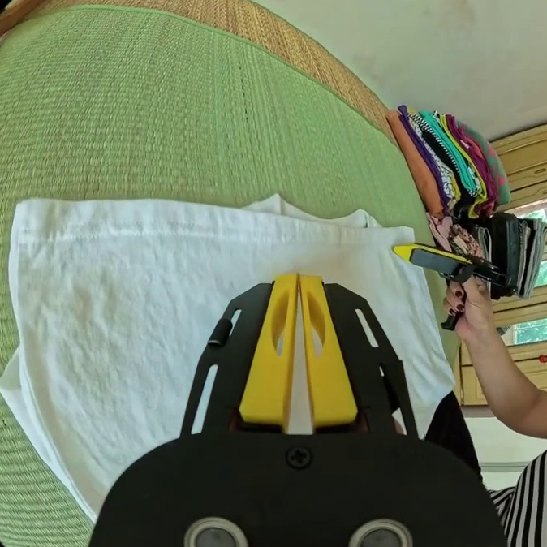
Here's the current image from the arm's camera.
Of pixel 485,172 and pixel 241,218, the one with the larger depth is pixel 485,172.
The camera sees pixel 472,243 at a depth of 31.9 in.
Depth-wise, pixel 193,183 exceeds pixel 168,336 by 2.2 in.
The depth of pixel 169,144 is 8.8 in.
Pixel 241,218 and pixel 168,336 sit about 5.7 in from each other.
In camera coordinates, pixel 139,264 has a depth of 7.0 in.
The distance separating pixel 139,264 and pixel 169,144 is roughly 5.7 in.
